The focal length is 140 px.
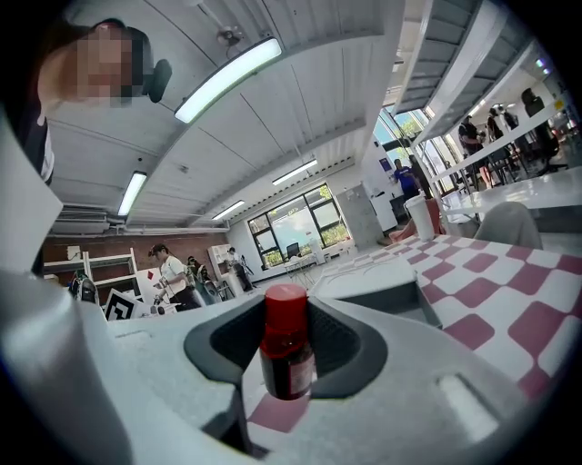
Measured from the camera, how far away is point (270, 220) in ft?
15.571

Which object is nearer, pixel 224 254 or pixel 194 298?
pixel 194 298

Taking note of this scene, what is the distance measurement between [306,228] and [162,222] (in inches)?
176.25

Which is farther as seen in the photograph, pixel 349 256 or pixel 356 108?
pixel 349 256

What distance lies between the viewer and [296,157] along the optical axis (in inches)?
112.06

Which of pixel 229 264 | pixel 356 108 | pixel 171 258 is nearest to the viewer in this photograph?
pixel 171 258

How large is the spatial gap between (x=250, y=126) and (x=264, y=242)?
3505 mm

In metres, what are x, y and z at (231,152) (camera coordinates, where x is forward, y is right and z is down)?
(2.211, -1.038, -1.422)

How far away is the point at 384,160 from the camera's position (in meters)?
3.789

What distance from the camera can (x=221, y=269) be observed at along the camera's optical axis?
4.526 m

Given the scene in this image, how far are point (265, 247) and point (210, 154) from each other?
327.6 cm

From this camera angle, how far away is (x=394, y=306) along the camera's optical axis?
22.0cm

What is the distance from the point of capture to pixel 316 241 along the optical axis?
4.251 meters

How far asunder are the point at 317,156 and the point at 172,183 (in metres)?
3.522

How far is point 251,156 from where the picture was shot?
8.385 ft

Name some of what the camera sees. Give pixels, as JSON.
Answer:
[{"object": "small bottle", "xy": [285, 353]}]

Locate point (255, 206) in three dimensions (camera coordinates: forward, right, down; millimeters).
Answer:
(4733, -1142, -821)

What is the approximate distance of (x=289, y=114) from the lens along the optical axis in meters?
1.869
